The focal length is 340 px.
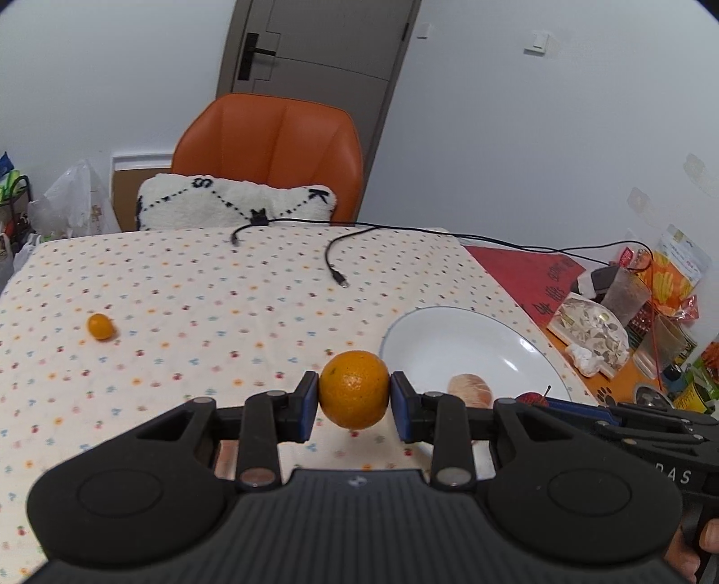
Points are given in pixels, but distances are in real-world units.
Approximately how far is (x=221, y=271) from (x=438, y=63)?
1424 mm

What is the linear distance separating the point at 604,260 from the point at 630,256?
91 mm

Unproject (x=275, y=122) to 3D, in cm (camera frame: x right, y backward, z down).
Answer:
(-20.6, -74.6, -45.1)

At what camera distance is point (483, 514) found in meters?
0.048

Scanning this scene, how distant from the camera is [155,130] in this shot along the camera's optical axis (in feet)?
3.914

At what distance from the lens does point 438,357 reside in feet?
1.073

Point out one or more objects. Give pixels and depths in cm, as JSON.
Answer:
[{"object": "bench", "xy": [189, 288], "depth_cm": 33.1}, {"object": "orange", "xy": [354, 389], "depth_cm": 13.8}, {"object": "white plate", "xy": [472, 342], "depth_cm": 34.6}]

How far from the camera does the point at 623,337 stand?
0.370m

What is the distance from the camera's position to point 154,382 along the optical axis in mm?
232

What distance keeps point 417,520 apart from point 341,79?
1755 millimetres

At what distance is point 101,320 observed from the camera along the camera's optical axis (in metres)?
0.238

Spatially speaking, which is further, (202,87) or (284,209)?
(202,87)

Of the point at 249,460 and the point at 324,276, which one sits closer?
the point at 249,460

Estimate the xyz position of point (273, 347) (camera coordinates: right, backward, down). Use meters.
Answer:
(-0.076, -0.300, 0.043)

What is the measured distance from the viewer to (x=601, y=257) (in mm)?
728

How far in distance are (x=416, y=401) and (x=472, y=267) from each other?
1.514 feet

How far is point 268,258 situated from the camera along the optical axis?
413mm

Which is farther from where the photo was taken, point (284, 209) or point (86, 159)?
point (86, 159)
